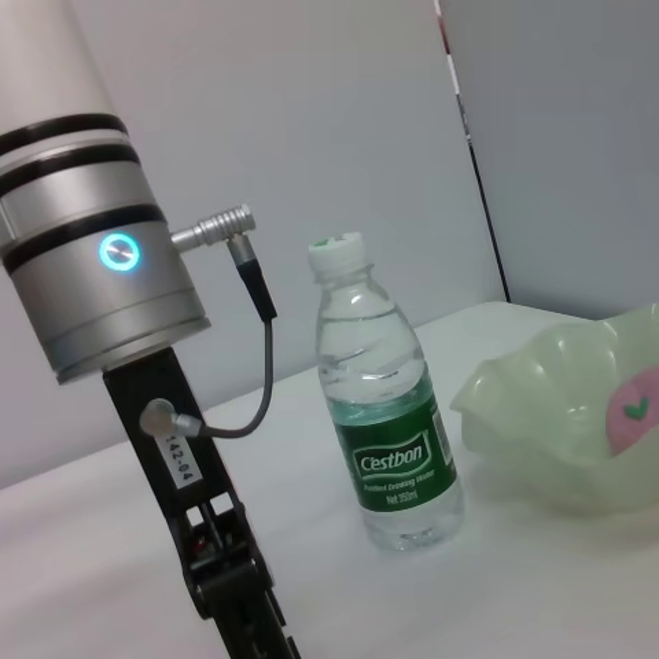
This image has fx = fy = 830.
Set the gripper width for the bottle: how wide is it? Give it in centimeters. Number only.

5.8

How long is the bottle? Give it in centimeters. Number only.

17.8

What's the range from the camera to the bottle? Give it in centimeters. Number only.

44.2

